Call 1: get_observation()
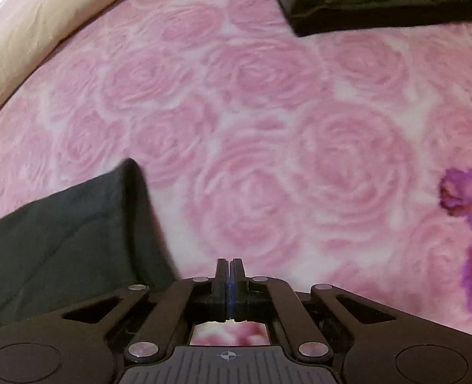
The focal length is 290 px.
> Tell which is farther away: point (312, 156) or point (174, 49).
point (174, 49)
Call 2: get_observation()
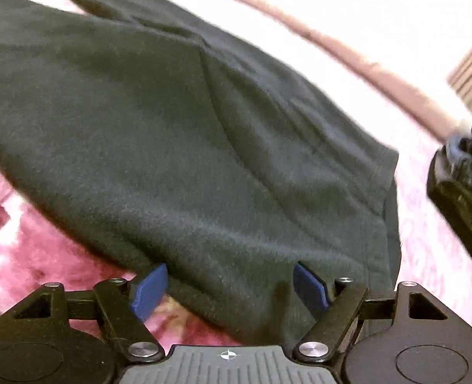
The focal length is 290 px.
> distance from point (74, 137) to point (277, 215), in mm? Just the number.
161
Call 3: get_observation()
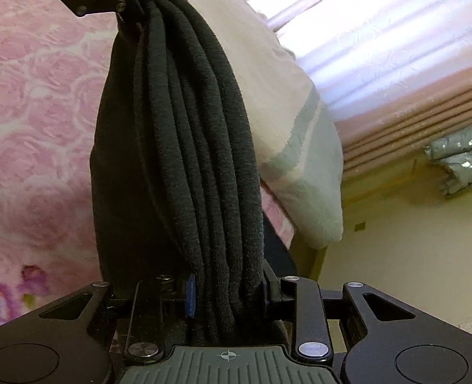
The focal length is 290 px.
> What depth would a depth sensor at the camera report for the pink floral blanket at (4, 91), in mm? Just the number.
419
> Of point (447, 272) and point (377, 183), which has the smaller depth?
point (447, 272)
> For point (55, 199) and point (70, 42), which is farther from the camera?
point (70, 42)
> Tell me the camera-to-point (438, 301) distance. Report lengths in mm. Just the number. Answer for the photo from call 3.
1144
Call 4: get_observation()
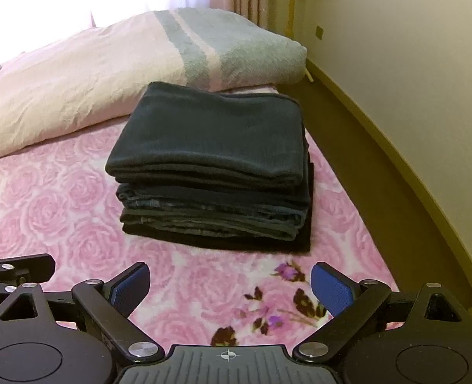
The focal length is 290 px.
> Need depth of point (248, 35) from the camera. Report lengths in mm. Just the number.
874
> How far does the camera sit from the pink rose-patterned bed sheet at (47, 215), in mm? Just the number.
556
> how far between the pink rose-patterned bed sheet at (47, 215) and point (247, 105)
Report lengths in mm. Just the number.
492
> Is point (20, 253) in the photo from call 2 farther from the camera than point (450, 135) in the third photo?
no
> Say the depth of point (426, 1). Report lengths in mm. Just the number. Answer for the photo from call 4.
887
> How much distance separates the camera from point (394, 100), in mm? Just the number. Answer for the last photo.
1324
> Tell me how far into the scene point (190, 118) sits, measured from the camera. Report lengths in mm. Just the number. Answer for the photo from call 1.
305
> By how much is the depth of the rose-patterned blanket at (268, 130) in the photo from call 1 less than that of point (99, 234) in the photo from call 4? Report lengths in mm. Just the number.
257
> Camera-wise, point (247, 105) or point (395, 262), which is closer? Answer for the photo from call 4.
point (247, 105)
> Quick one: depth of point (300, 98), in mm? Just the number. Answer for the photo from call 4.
1800
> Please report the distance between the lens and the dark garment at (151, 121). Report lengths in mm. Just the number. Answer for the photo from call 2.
218
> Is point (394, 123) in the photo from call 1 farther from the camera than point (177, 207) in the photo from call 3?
yes
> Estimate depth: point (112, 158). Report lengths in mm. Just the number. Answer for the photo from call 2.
185
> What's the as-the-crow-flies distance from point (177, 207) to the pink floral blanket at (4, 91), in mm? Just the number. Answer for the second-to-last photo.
581
